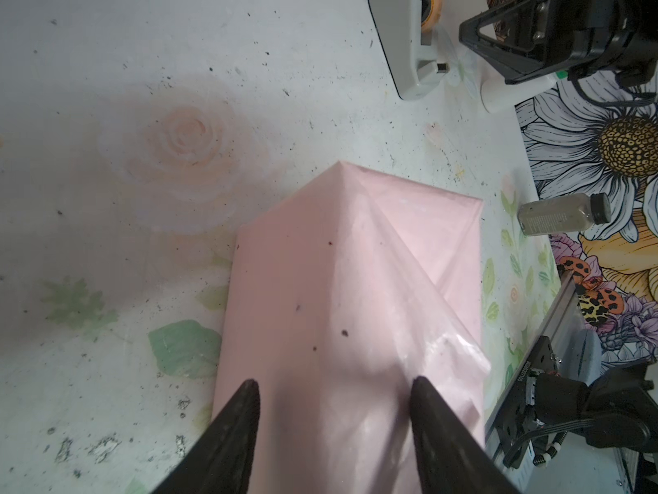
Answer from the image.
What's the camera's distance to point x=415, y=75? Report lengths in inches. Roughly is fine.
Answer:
11 in
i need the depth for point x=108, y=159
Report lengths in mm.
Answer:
159 mm
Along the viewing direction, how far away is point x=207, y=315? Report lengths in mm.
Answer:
181 mm
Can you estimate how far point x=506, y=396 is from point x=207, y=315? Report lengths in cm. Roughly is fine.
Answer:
41 cm
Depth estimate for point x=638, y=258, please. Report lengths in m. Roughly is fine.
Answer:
0.50 m
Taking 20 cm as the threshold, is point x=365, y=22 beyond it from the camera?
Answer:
Yes
